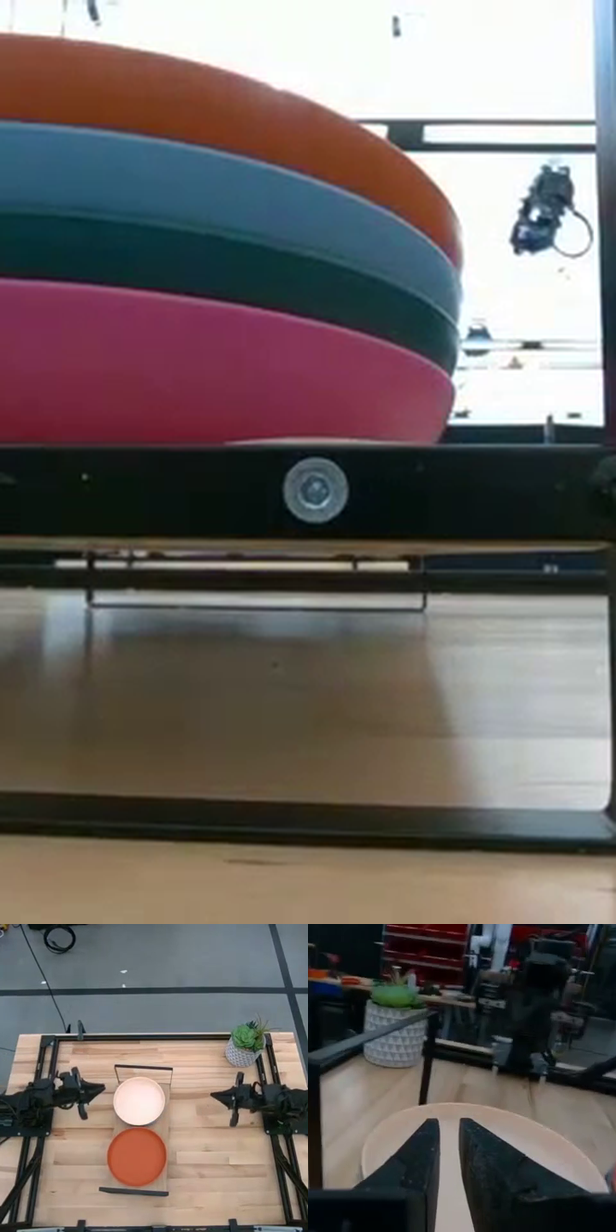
For my depth test, please say which of pixel (345, 1165) and pixel (413, 1053) is the farther object. Answer: pixel (413, 1053)
distance camera pixel (505, 1198)
Answer in centimeters. Answer: 6.3 cm
How far does pixel (357, 1116) sit from pixel (416, 1061)? Answer in centimeters. Answer: 24.7 cm
So how far is pixel (609, 1157) from pixel (413, 1053)? Answer in centimeters. Answer: 40.3 cm
Distance of pixel (609, 1157) from the lens? Answer in centimeters. Answer: 47.6 cm
Pixel (416, 1061) — depth? Answer in centimeters. Answer: 66.3 cm
